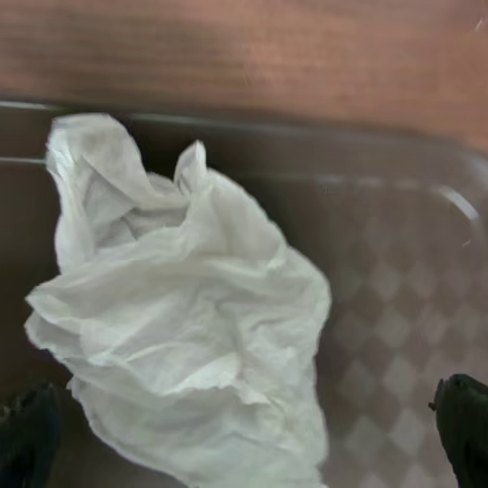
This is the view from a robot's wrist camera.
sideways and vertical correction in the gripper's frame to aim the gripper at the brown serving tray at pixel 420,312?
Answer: 69 millimetres right, then 27 millimetres down
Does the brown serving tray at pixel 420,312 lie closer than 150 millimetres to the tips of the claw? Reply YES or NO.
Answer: YES
